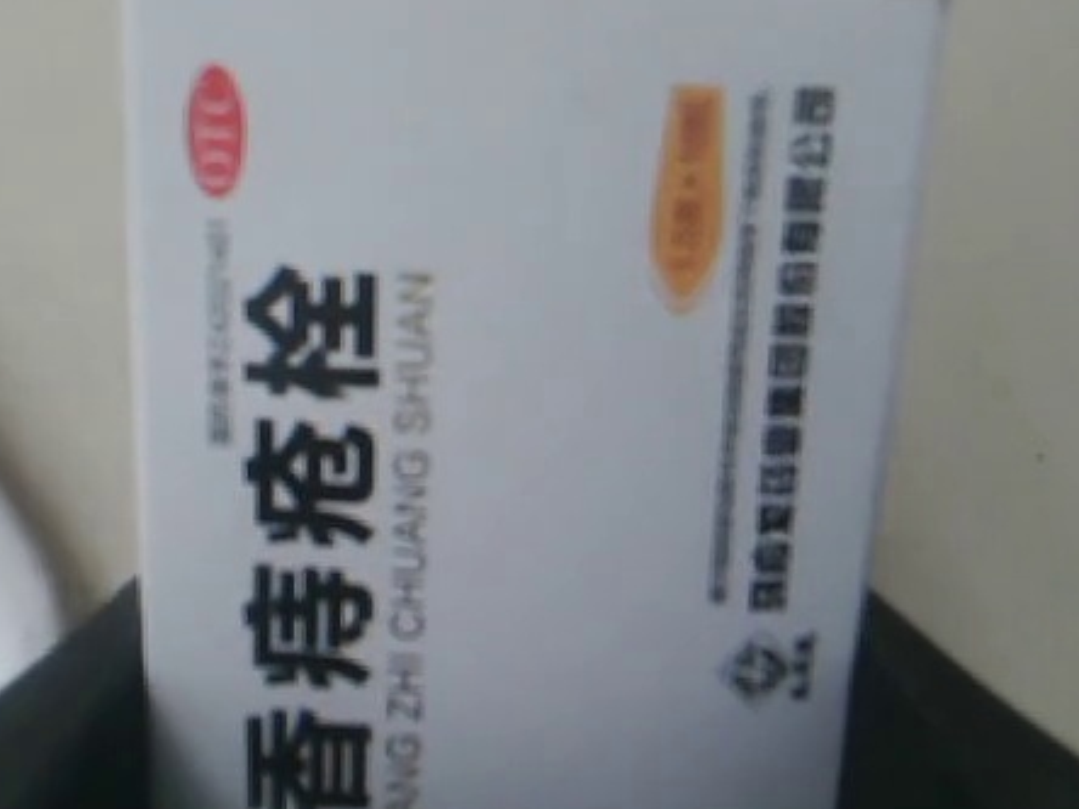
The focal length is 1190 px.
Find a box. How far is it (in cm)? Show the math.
Location: (523, 239)
Edges: (142, 451), (878, 451)
Size in pixels = 878 − 142 = 736 px
Actual size ≈ 5.4 cm
Distance from the camera = focal length × actual size ÷ size in pixels = 1190 × 5.4 ÷ 736 = 8.7 cm
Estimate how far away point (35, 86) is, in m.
0.153
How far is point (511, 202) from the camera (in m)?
0.081
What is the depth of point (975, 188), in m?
0.166
